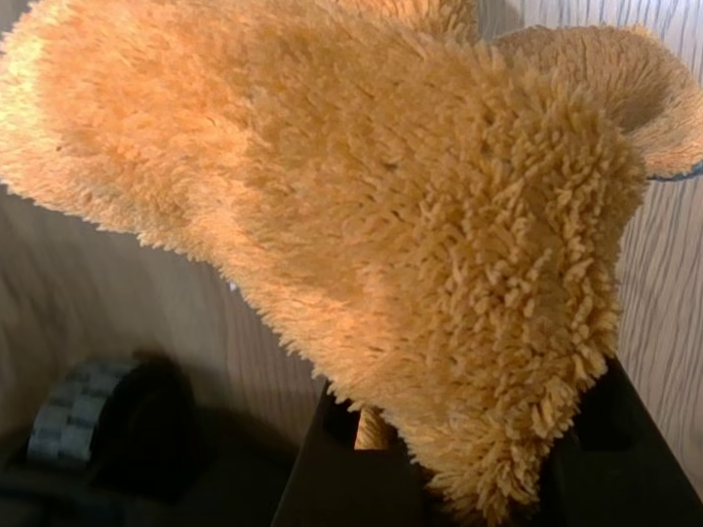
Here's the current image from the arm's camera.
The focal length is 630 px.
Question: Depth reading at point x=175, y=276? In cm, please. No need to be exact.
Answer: Around 52 centimeters.

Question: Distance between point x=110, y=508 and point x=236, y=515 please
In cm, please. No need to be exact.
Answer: Around 9 centimeters.

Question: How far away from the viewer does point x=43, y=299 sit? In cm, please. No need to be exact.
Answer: Around 57 centimeters.

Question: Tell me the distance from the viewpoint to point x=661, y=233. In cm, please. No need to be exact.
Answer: Around 41 centimeters.

